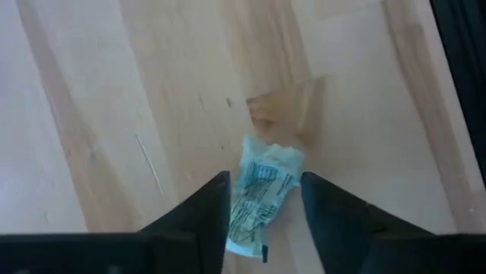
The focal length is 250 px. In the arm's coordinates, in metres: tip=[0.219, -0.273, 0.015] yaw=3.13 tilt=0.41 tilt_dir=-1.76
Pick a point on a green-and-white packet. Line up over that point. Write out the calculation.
Green-and-white packet: at (262, 194)
Spot straight below the gripper: (267, 182)
Gap right in the image ≈ -0.003 m
Gap up in the image ≈ -0.004 m
Image right, in the arm's axes = (cos(yaw), sin(yaw)) = (cos(3.13), sin(3.13)) = (-1.000, 0.012)
Image up, in the arm's axes = (-sin(yaw), cos(yaw)) = (-0.012, -1.000)
Move = gap right · image right + gap up · image up = -0.003 · (-1.000, 0.012) + (-0.004) · (-0.012, -1.000) = (0.003, 0.004) m
Target = tip + move = (0.219, -0.273) + (0.003, 0.004) = (0.222, -0.269) m
Distance to move = √(0.003² + 0.004²) = 0.005 m
Lined up already (within 0.02 m)? 0.005 < 0.02, so yes
